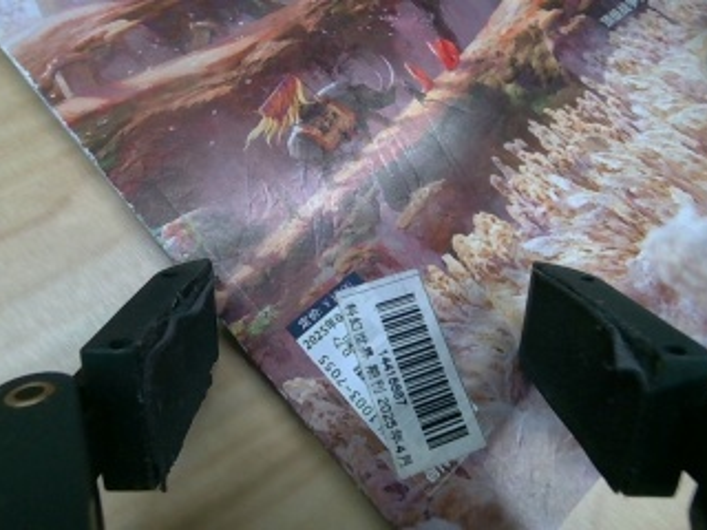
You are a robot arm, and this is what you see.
> In this picture, how far from the camera is the barcode at (407, 369)? Give it in meters.
0.092
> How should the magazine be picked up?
Pinch it gently by an edge, without creasing it.
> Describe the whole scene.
A magazine with a colourful fantasy-style illustration in purples, pinks and oranges lies on a pale wooden surface. A white barcode sticker with Chinese text is stuck near its edge, partly covering another printed label. Two black gripper jaws reach in from the left and right sides of the view.
> What is the depth value of the spot at (401, 71)? Give it in meters.
0.131
> Checking: how far is the spot at (347, 91) from my camera right now? Give it in meters.
0.127
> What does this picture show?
A gripper's two black jaws are positioned over an illustrated magazine with a barcode sticker, lying on a light wooden surface.
> What is the direct line distance between the barcode at (407, 369) and the spot at (65, 429)? Give it in meters.
0.059
